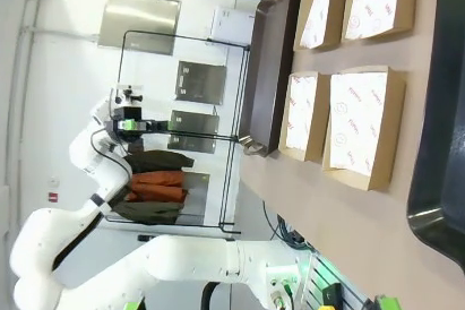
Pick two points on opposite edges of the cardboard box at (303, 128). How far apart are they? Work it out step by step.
Actual size ~ 14.6 cm
Endpoints: (299, 160), (312, 72)
Size in pixels = sqrt((312 - 299)**2 + (160 - 72)**2) = 89 px
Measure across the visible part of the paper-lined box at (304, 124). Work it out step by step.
Actual size ~ 14.6 cm
Endpoints: (299, 160), (312, 72)
Size in pixels = sqrt((312 - 299)**2 + (160 - 72)**2) = 89 px
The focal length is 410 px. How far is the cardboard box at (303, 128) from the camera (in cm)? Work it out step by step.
Distance from the camera = focal length * actual size / size in pixels = 410 * 14.6 / 89 = 67.3 cm
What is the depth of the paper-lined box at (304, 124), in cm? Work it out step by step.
Distance from the camera = focal length * actual size / size in pixels = 410 * 14.6 / 89 = 67.3 cm
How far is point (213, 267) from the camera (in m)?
0.992
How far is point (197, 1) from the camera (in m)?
4.139
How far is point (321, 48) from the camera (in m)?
0.671
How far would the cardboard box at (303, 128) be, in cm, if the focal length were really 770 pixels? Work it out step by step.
Distance from the camera = focal length * actual size / size in pixels = 770 * 14.6 / 89 = 126.3 cm
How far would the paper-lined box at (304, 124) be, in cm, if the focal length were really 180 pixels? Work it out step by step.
Distance from the camera = focal length * actual size / size in pixels = 180 * 14.6 / 89 = 29.5 cm
